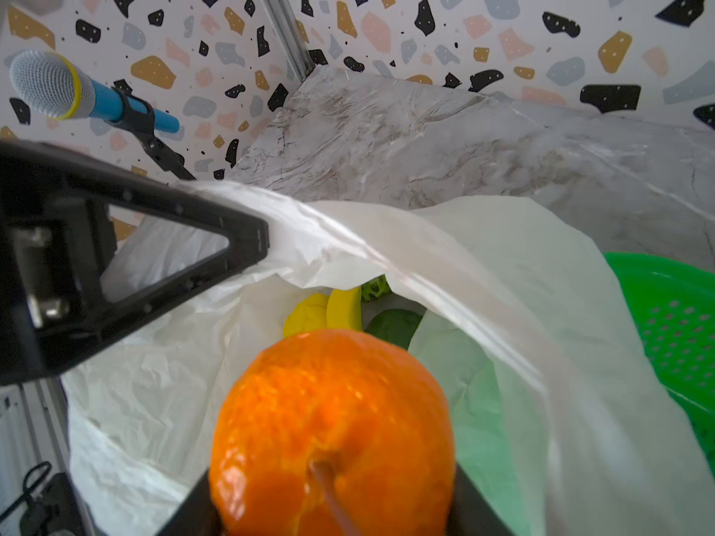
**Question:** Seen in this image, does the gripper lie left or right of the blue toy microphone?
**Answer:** Right.

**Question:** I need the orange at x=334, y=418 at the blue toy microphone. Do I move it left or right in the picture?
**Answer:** Left.

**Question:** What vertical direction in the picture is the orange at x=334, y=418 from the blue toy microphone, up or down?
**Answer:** Down.

